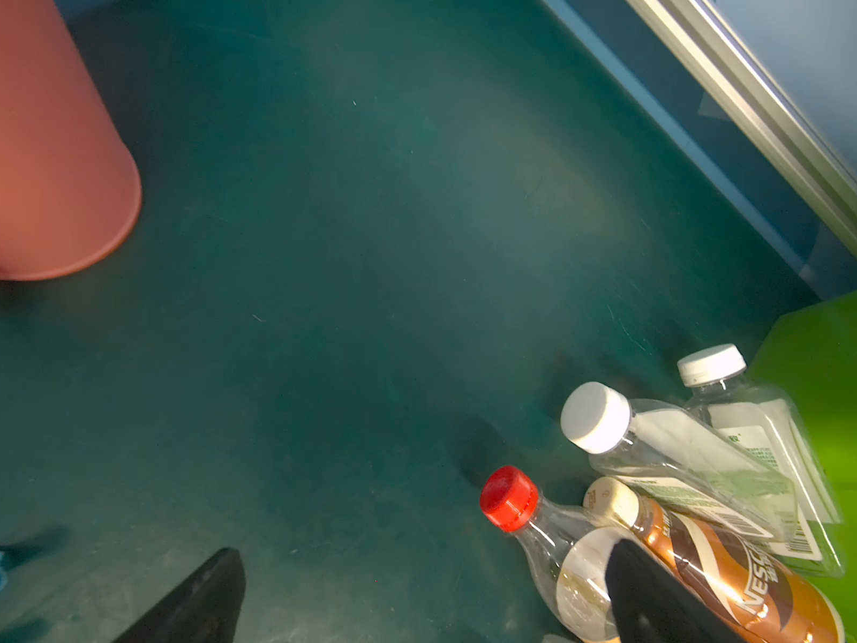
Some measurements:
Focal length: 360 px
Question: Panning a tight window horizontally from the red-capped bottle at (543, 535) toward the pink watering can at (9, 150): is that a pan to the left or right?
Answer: left

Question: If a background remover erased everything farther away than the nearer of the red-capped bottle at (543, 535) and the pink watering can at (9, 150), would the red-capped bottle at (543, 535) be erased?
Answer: yes

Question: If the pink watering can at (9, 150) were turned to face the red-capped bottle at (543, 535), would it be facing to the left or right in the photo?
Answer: right

